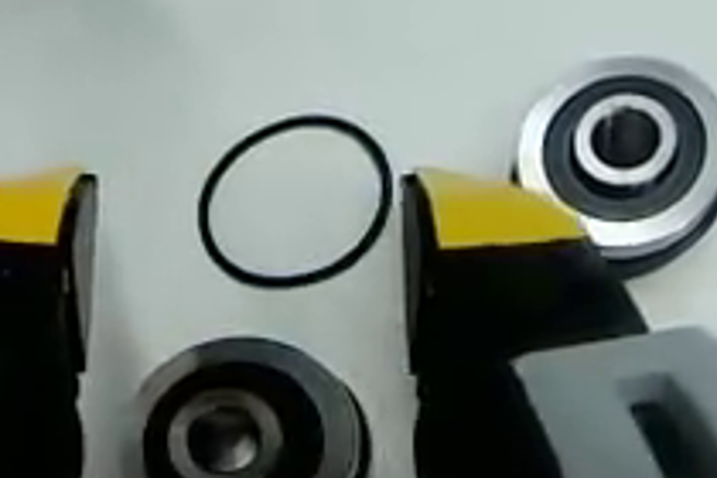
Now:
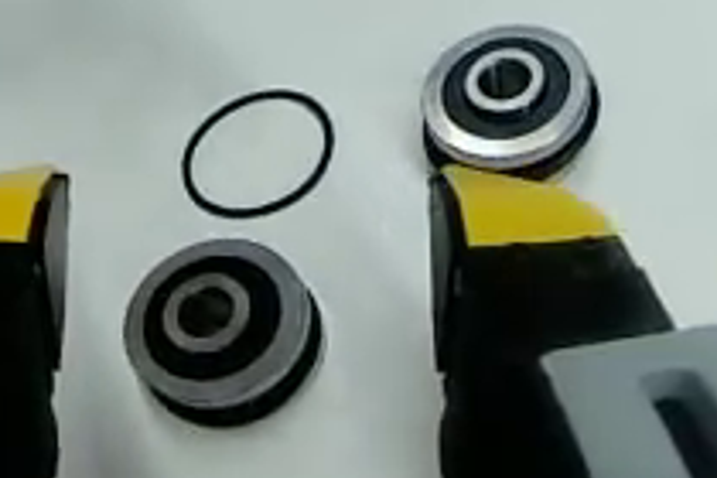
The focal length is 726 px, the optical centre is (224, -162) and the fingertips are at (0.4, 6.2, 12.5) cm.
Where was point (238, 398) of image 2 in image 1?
out of view
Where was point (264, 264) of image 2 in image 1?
[300, 375]
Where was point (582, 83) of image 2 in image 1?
out of view
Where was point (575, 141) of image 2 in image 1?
[702, 225]
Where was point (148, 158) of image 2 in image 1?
[157, 195]
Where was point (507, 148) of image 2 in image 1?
[625, 235]
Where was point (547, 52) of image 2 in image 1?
[678, 100]
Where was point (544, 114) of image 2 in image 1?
[673, 190]
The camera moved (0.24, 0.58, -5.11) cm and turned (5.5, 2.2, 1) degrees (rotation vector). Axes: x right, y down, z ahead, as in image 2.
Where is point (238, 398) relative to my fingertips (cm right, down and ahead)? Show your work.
In image 1: out of view, so can't triangulate
Depth by eye: about 11.2 cm
Right of the camera: about 0.3 cm
Down from the camera: about 11.1 cm
Offset = (right, down, depth) - fingertips = (0.3, 11.1, 11.2) - (0.4, 6.2, 12.5) = (-0.1, 4.9, -1.3) cm
If I closed now, would that point be between the fingertips? no
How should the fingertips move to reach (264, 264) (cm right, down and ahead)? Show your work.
In image 1: (300, 375)
Lens distortion: too large to triangulate
Depth by eye: about 13.7 cm
Right of the camera: about 0.9 cm
Down from the camera: about 9.2 cm
Offset = (right, down, depth) - fingertips = (0.9, 9.2, 13.7) - (0.4, 6.2, 12.5) = (0.5, 3.0, 1.2) cm
If I closed now, would that point be between the fingertips? no
